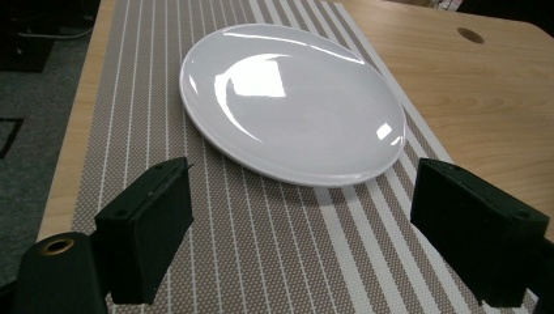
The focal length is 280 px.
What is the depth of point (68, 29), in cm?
124.8
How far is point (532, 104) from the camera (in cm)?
37.7
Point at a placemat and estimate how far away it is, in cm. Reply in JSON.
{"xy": [292, 249], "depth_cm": 17.8}
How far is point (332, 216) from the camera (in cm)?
19.9
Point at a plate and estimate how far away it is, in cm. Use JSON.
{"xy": [292, 104], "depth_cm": 26.1}
